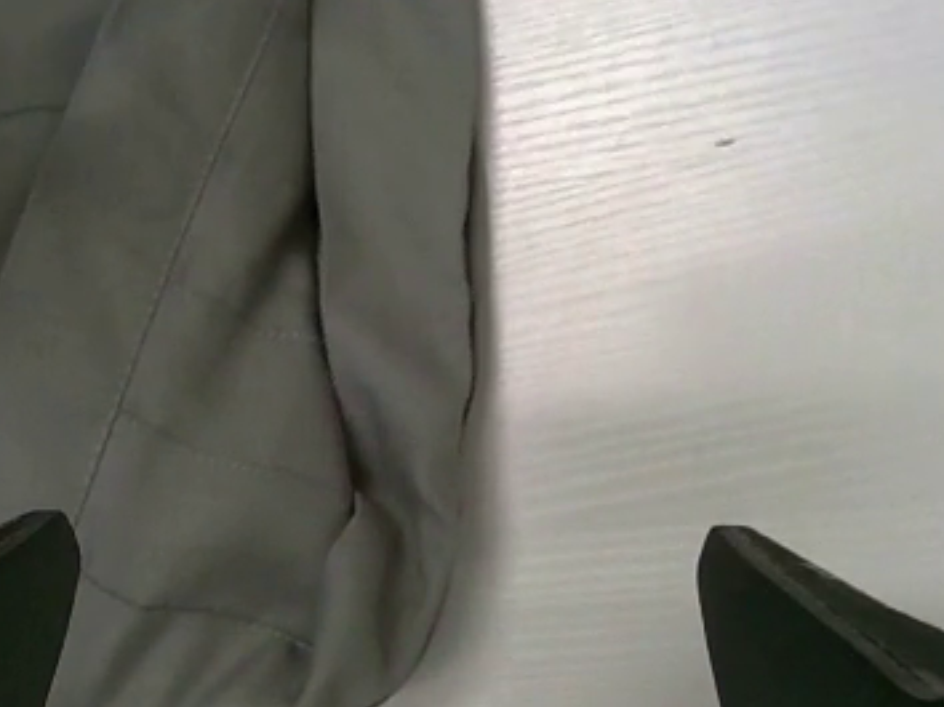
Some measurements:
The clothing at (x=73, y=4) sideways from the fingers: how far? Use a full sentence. The left/right gap between the gripper fingers and the clothing at (x=73, y=4) measures 10.4cm left.
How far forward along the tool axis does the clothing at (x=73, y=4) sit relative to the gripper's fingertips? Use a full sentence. The fingertips would come level with the clothing at (x=73, y=4) after a forward move of 22.4cm.
